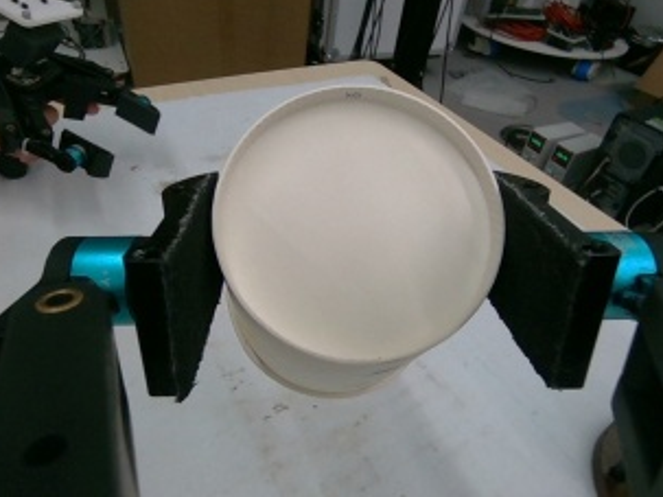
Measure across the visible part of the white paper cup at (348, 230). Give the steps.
Actual size ≈ 5.7 cm
Endpoints: (270, 112), (428, 349)
Size in pixels = √((428 − 270)² + (349 − 112)²) = 285 px
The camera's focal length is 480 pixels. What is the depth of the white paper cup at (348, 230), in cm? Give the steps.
Depth = focal length × actual size / size in pixels = 480 × 5.7 / 285 = 9.6 cm
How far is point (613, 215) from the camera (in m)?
1.518
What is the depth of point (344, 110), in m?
0.102
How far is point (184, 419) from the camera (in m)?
0.272
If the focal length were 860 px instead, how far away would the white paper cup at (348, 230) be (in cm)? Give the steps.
Depth = focal length × actual size / size in pixels = 860 × 5.7 / 285 = 17.2 cm
